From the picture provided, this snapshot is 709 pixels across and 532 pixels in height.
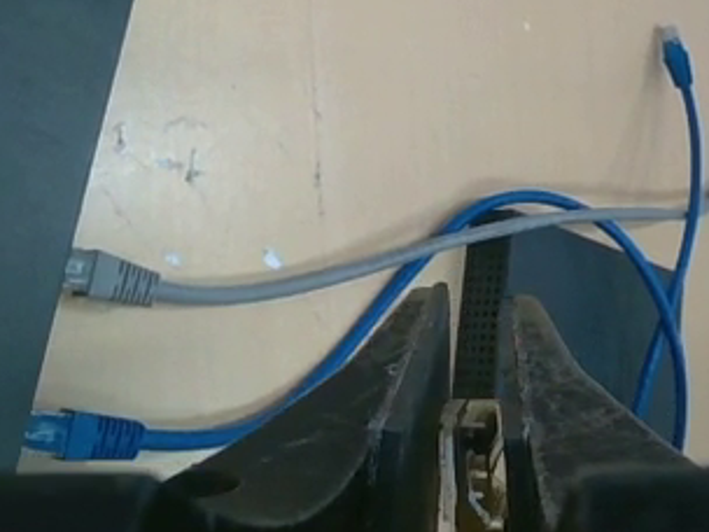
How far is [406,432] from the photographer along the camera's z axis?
0.096m

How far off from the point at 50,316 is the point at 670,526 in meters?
0.236

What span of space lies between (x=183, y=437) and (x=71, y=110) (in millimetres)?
106

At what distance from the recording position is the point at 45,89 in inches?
9.84

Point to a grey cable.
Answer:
[290,283]

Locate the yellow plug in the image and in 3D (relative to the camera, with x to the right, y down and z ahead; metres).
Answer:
[483, 512], at (0.019, 0.036, 0.136)

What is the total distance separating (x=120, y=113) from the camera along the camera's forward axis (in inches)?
11.40

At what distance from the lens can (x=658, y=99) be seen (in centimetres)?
52.4

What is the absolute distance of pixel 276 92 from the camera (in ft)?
1.079

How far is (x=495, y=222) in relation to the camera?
15.11 inches

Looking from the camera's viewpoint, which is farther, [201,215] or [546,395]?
[201,215]

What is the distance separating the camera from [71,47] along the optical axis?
255 millimetres

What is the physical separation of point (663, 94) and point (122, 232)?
36.2 cm

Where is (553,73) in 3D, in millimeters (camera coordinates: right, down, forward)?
(101, -97, 449)

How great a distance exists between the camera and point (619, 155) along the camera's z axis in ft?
1.612

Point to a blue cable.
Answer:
[283,402]

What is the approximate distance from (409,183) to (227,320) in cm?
10.1

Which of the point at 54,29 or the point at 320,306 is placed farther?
the point at 320,306

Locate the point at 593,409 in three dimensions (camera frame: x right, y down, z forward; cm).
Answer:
(2.4, 1.5, 9.2)

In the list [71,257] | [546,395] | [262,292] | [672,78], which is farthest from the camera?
[672,78]
